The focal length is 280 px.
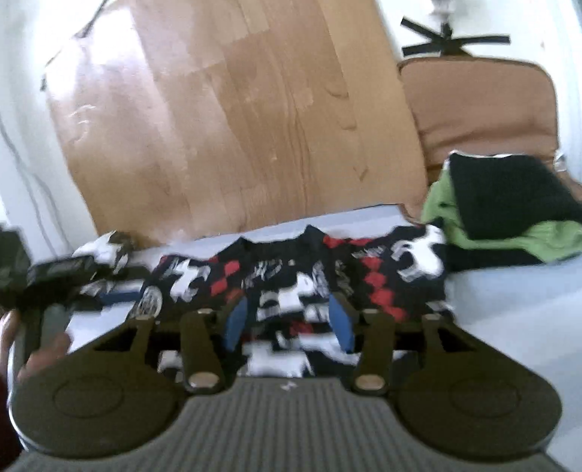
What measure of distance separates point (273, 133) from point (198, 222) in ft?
0.80

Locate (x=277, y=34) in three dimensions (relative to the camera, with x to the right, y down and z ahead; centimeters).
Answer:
(-1.9, -32.4, 36.6)

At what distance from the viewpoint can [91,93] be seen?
1.496 ft

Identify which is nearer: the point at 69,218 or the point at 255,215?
the point at 255,215

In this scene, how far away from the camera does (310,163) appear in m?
0.46

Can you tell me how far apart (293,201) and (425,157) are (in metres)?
0.24

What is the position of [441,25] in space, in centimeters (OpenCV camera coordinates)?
(24.5, -33.7, 30.5)

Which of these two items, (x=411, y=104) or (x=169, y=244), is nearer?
(x=411, y=104)

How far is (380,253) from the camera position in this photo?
0.24m

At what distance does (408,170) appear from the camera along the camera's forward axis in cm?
41.6

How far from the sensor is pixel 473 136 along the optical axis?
365 mm

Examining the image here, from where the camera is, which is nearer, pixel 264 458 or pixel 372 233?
pixel 264 458

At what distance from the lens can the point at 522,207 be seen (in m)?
0.20

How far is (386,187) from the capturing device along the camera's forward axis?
442 millimetres

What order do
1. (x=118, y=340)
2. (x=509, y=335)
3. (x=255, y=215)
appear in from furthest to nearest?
(x=255, y=215) → (x=509, y=335) → (x=118, y=340)

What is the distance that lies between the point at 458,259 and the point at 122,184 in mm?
648

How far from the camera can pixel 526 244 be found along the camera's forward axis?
0.631 feet

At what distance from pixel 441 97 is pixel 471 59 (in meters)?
0.09

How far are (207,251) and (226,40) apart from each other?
1.185 ft

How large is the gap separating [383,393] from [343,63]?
0.45m

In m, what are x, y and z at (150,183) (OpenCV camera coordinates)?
(-0.300, -0.113, 0.540)

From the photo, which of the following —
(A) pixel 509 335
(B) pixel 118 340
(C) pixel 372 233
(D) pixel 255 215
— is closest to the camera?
(B) pixel 118 340

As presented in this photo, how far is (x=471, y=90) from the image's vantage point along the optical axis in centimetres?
33.4
